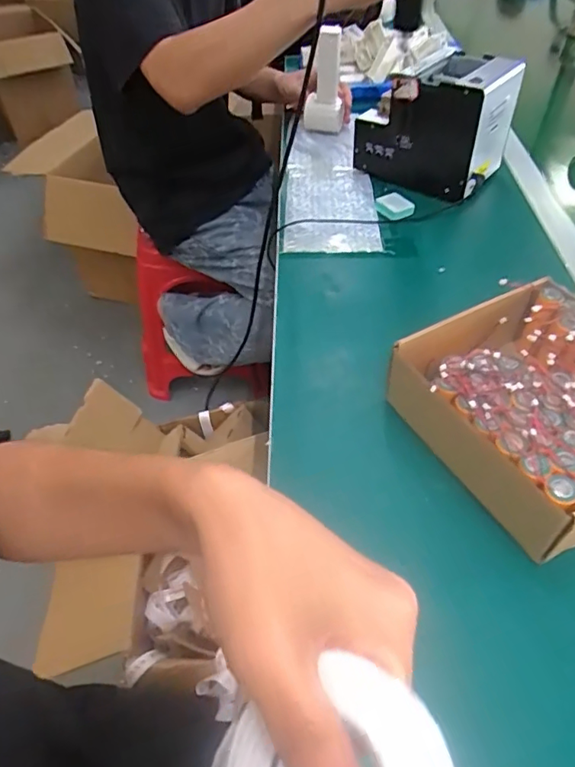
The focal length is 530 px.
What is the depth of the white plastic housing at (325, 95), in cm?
83.1
